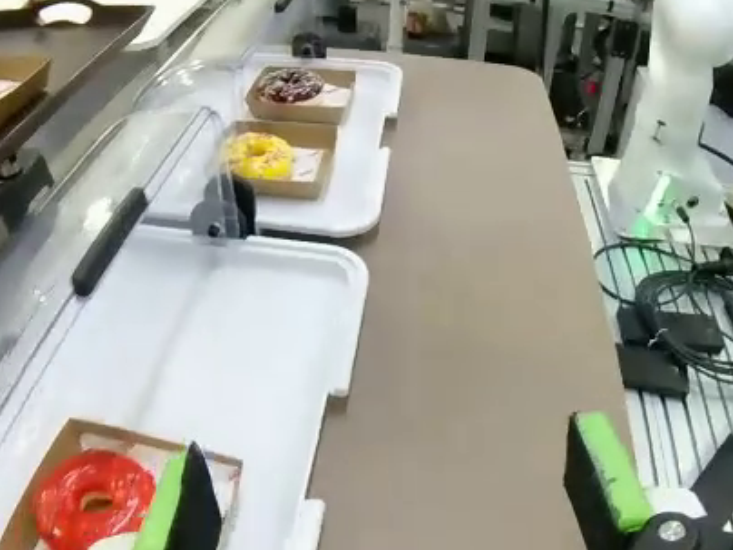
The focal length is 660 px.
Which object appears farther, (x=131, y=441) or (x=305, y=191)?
(x=305, y=191)

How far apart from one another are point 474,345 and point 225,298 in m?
0.243

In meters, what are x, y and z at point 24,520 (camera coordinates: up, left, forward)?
(-0.167, 0.226, 0.379)

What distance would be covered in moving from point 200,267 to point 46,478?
0.279 m

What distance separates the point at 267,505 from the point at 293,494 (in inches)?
0.83

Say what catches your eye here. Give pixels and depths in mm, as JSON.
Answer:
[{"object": "red donut", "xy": [93, 501], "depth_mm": 402}]

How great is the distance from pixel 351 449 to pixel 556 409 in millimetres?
197

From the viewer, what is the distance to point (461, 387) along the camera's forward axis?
590mm

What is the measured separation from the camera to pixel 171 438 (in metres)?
0.459

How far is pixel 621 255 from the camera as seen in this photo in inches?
37.81

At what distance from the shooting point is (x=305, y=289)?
2.094 feet

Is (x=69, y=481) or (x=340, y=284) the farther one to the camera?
(x=340, y=284)

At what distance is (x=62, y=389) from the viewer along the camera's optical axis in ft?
1.593

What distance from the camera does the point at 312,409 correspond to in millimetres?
528

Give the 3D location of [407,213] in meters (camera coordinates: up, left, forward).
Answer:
(0.075, -0.051, 0.804)

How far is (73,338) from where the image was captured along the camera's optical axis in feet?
1.745

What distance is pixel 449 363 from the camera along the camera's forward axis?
612 mm
